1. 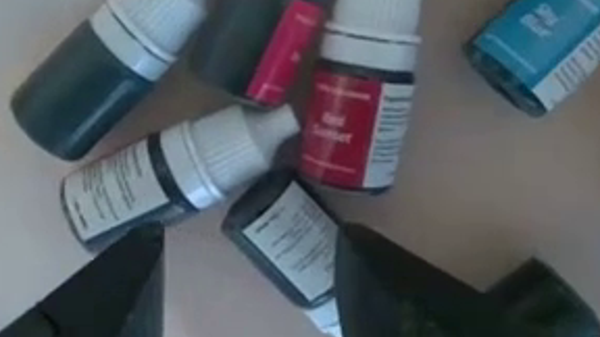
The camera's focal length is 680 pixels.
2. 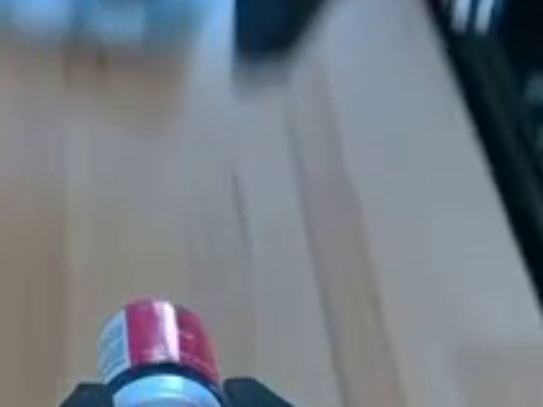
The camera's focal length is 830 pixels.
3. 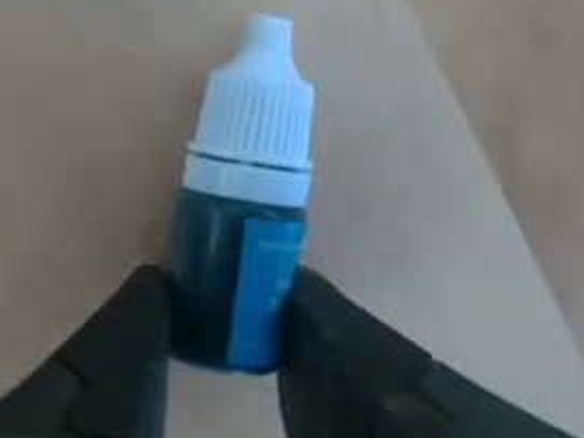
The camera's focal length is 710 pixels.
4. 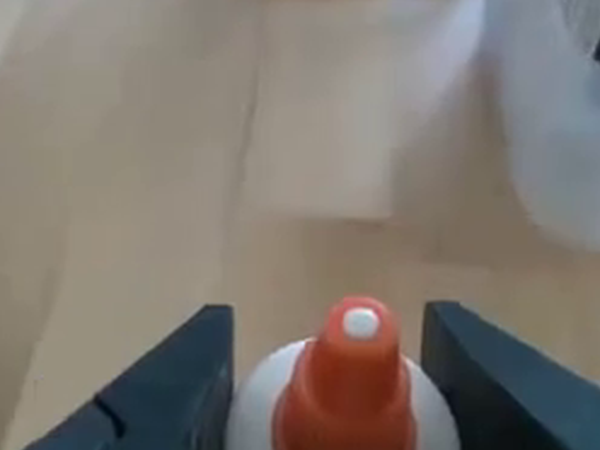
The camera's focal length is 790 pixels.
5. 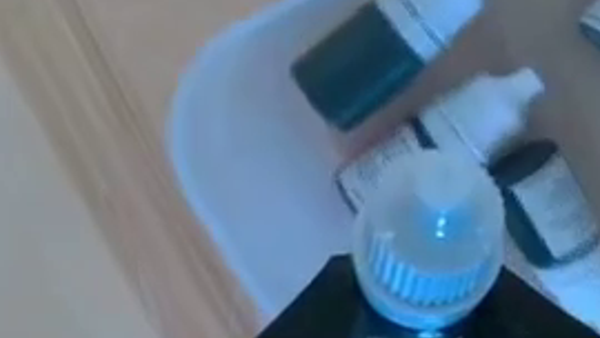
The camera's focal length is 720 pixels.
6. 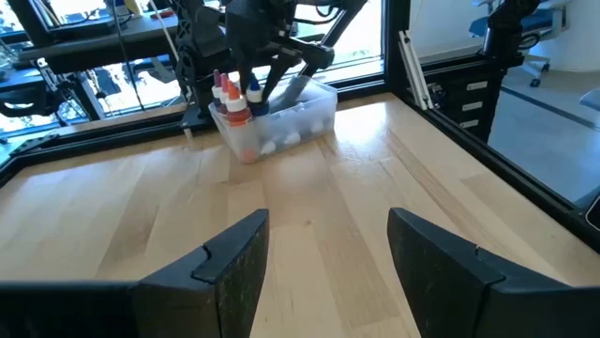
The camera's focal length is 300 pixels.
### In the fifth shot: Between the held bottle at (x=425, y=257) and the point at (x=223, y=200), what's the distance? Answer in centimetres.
10.1 centimeters

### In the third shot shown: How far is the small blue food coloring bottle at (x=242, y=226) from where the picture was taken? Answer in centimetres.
9.3 centimeters

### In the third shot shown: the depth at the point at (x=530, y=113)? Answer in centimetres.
12.1 centimeters

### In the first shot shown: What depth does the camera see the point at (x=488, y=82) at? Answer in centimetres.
12.9 centimeters

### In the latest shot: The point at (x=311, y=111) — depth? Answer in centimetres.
44.9 centimeters

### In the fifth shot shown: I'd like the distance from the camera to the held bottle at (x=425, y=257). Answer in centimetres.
8.2 centimeters

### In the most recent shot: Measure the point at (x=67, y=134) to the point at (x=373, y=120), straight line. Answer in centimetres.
58.7 centimeters

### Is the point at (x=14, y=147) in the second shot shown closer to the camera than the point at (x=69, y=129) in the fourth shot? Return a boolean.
false

